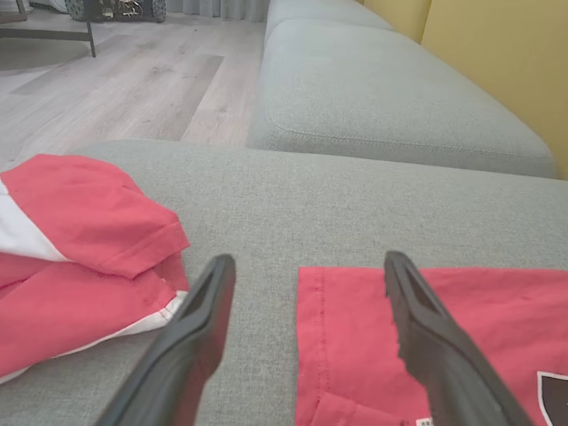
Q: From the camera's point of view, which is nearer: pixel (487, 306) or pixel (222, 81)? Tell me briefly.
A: Pixel (487, 306) is closest.
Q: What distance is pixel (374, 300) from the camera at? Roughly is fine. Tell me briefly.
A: About 25 cm from the camera.
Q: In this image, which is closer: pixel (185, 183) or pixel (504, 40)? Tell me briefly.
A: Pixel (185, 183) is closest.
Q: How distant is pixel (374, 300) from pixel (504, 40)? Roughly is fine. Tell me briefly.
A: Roughly 97 cm in a straight line.
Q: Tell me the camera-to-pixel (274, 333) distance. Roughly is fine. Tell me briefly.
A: Depth: 23 cm.
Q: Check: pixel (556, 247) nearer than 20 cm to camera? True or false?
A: False.
